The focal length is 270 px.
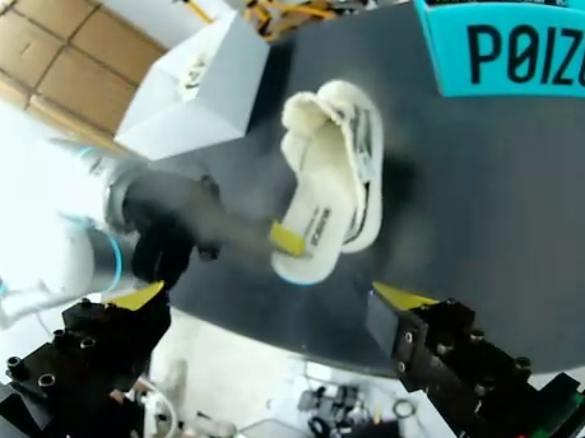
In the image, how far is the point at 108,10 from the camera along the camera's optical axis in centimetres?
98.2

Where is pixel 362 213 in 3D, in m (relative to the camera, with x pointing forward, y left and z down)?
(0.259, -0.069, -0.005)

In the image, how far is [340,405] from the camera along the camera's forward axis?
0.783 meters

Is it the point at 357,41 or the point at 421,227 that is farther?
the point at 357,41

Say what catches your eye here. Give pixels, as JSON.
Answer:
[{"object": "shoe", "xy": [353, 153]}]

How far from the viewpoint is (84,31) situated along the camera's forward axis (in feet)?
2.932

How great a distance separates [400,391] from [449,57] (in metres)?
0.959

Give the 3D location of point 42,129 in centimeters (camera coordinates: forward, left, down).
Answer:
(91.2, 132.3, -44.7)

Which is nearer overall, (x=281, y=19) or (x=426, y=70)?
(x=426, y=70)

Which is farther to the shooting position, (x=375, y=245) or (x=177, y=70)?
(x=177, y=70)

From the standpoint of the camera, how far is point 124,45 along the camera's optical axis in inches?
44.44

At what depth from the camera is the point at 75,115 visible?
96.9 cm

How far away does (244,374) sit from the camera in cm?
114.4

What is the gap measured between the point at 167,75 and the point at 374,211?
31.16 inches

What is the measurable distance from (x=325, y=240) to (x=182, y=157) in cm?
50.2

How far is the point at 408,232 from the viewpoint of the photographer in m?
0.309

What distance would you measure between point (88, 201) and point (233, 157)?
325 mm

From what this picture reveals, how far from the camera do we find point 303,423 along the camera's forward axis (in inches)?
33.45
